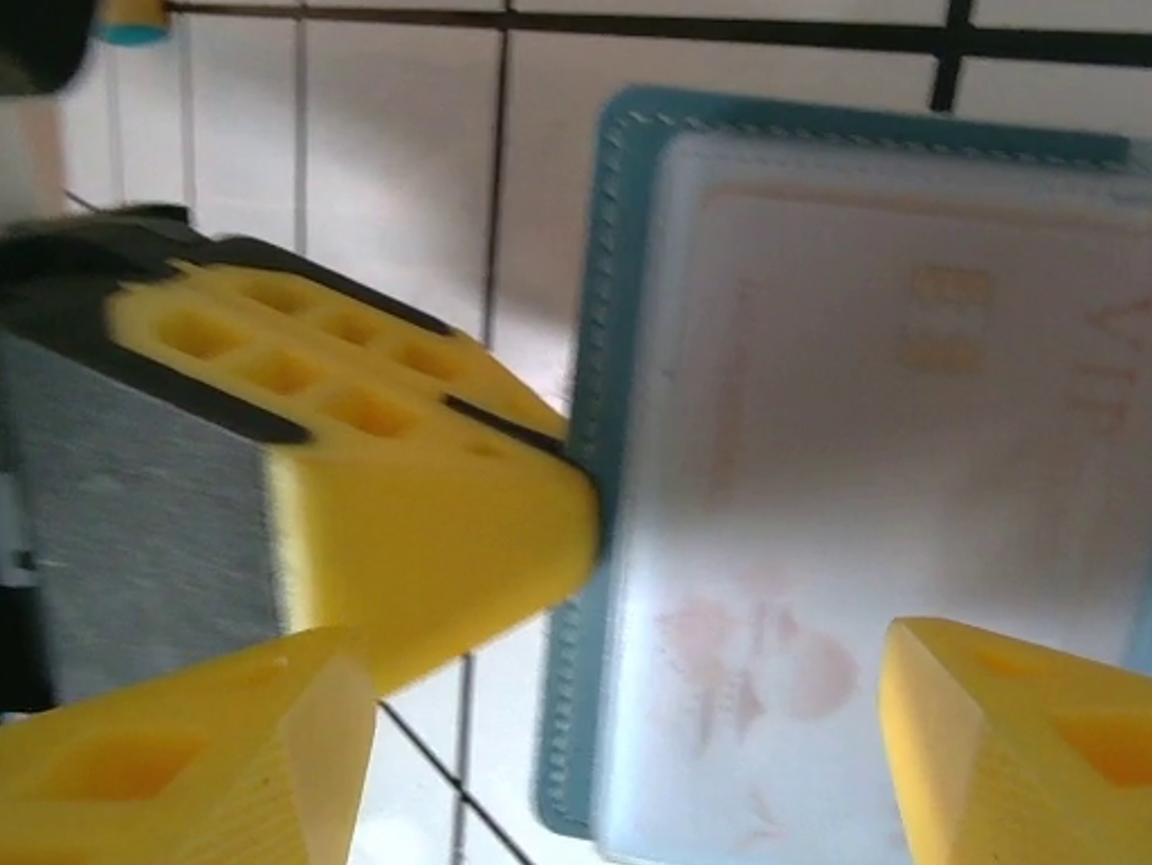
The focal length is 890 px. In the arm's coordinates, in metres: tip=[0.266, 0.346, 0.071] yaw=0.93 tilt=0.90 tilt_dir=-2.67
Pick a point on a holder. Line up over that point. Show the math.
Holder: pixel (618, 445)
Where the gripper would land: (755, 613)
Error right in the picture: about -0.013 m
Error up in the picture: about 0.020 m
Picture right, in the arm's axes = (cos(yaw), sin(yaw)) = (cos(0.93), sin(0.93)) = (0.598, 0.802)
Picture up, in the arm's axes = (-sin(yaw), cos(yaw)) = (-0.802, 0.598)
Move = error right * picture right + error up * picture up = -0.013 * (0.598, 0.802) + 0.020 * (-0.802, 0.598) = (-0.024, 0.002) m
New position = tip + move = (0.266, 0.346) + (-0.024, 0.002) = (0.242, 0.348) m
Length of the move = sqrt((-0.024)^2 + 0.002^2) = 0.024 m
Lined up before the move (within 0.02 m)? 0.024 >= 0.02, so no
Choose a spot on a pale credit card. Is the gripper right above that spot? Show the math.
Pale credit card: pixel (944, 423)
Where the gripper would land: (755, 613)
Error right in the picture: about 0.017 m
Error up in the picture: about 0.024 m
Picture right, in the arm's axes = (cos(yaw), sin(yaw)) = (cos(0.93), sin(0.93)) = (0.598, 0.802)
Picture up, in the arm's axes = (-sin(yaw), cos(yaw)) = (-0.802, 0.598)
Move = error right * picture right + error up * picture up = 0.017 * (0.598, 0.802) + 0.024 * (-0.802, 0.598) = (-0.009, 0.028) m
New position = tip + move = (0.266, 0.346) + (-0.009, 0.028) = (0.257, 0.374) m
Length of the move = sqrt((-0.009)^2 + 0.028^2) = 0.029 m
Lined up (within 0.02 m)? 0.029 >= 0.02, so no
